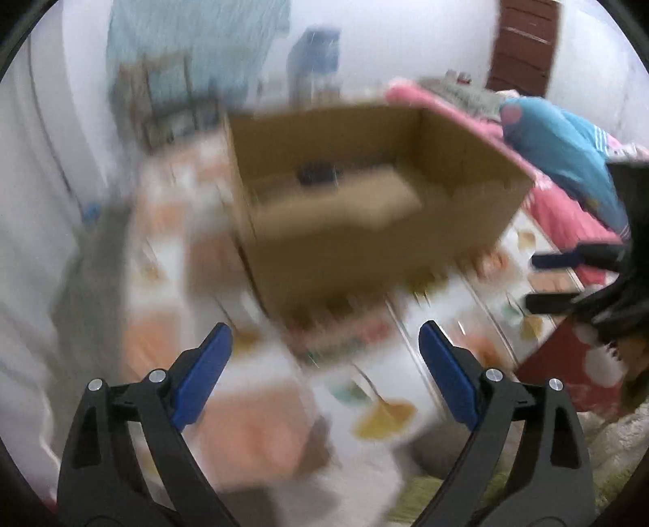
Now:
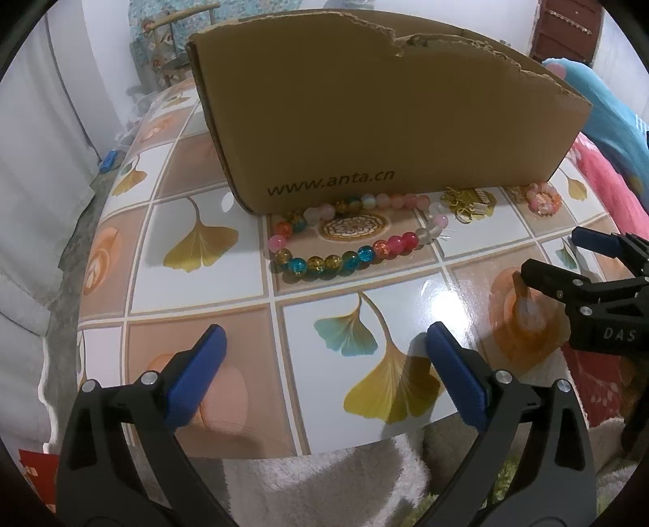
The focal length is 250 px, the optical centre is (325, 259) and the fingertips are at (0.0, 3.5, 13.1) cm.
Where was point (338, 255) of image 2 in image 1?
[337, 344]
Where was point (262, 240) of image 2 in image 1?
[282, 337]
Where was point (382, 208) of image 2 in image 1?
[363, 305]
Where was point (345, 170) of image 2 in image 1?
[336, 285]
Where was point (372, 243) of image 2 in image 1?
[360, 332]
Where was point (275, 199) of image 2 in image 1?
[287, 307]
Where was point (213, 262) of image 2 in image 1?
[246, 355]
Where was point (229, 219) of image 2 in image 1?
[253, 320]
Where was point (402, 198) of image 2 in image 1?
[376, 294]
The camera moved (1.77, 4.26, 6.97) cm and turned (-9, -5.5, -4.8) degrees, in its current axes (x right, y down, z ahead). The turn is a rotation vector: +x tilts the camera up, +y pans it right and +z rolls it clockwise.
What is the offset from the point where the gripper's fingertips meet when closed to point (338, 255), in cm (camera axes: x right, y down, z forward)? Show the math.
Same point in image 1: (337, 344)
Lens distortion: too large to triangulate
Estimated depth: about 13.9 cm
Right of the camera = (x - centre x) * depth / focal length = (338 - 325) * 13.9 / 250 = 0.7 cm
Down from the camera = (y - centre y) * depth / focal length = (255 - 259) * 13.9 / 250 = -0.2 cm
Offset = (right, down, depth) - fingertips = (0.7, -0.2, 13.9) - (0.0, 3.5, 13.1) = (0.7, -3.7, 0.8) cm
If I closed now, would that point be between the fingertips? no
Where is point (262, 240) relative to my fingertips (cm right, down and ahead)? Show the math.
Same point in image 1: (282, 337)
Lens distortion: too large to triangulate
Estimated depth: about 14.5 cm
Right of the camera = (x - centre x) * depth / focal length = (262 - 325) * 14.5 / 250 = -3.7 cm
Down from the camera = (y - centre y) * depth / focal length = (240 - 259) * 14.5 / 250 = -1.1 cm
Offset = (right, down, depth) - fingertips = (-3.7, -1.1, 14.5) - (0.0, 3.5, 13.1) = (-3.7, -4.6, 1.4) cm
If I closed now, would that point be between the fingertips? no
